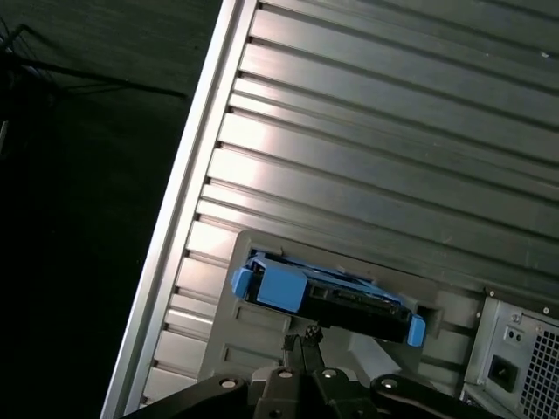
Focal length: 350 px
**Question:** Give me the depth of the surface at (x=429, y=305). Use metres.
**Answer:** 0.323 m

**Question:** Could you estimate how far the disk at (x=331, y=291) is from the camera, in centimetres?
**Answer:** 20.9 cm

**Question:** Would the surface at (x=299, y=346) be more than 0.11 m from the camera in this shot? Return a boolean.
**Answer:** true

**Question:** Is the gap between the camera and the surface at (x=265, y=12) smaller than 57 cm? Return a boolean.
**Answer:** true

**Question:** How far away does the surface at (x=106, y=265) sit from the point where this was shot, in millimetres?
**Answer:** 1153 mm

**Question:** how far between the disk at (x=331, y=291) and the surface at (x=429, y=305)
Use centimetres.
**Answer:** 16.2 cm

